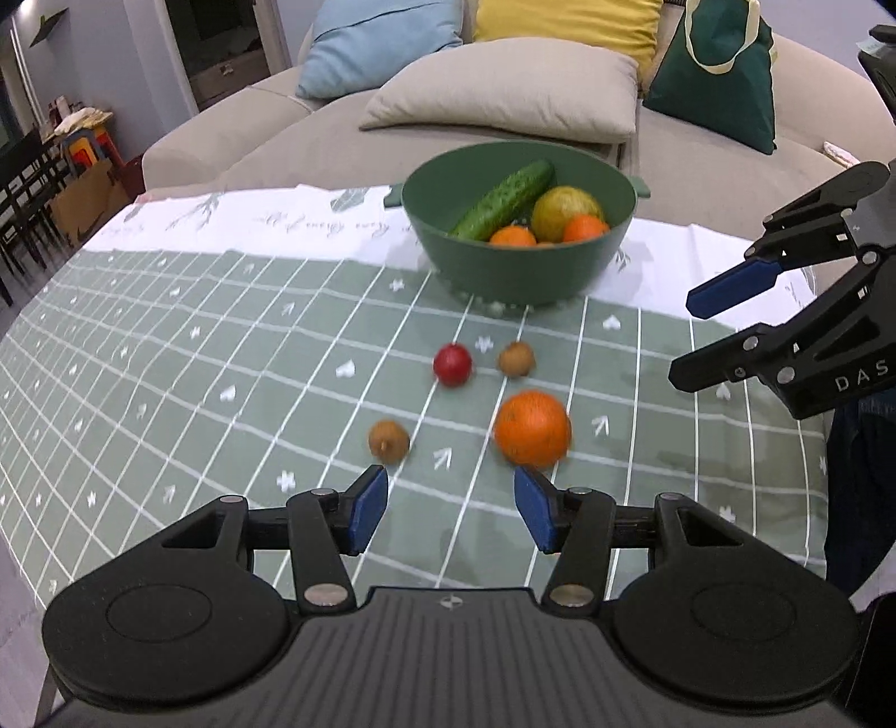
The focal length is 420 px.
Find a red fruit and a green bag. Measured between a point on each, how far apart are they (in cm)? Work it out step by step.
Red fruit: at (452, 364), depth ≈ 28.3 cm
Green bag: at (717, 73), depth ≈ 43.9 cm
Difference in the image plane ≈ 65.0 cm
Depth difference = 43.9 - 28.3 = 15.6 cm
Distance = √(difference in the image plane² + depth difference²) = √(65.0² + 15.6²) = 66.8 cm
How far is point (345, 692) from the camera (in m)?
0.039
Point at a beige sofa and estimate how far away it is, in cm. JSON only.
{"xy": [269, 129], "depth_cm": 77.1}
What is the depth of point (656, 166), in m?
0.482
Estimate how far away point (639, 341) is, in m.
0.306
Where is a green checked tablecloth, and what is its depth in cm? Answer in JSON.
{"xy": [168, 364], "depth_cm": 34.1}
